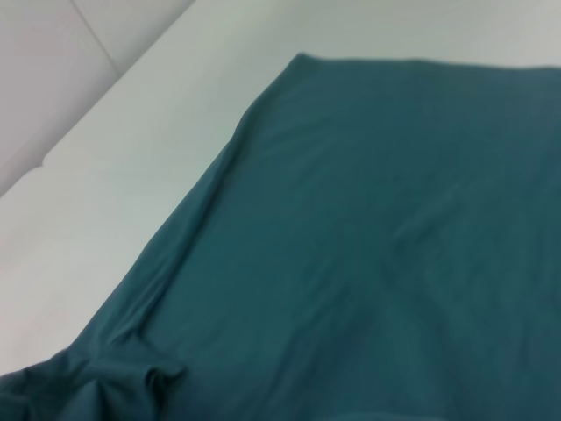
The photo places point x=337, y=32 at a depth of 722mm.
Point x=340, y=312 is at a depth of 404mm.
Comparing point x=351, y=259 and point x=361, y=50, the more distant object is point x=361, y=50.
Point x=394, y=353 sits 363mm from the camera.
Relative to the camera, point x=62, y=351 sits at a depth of 489mm.
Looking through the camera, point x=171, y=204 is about 597mm away.
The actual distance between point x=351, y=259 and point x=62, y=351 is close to 277mm.
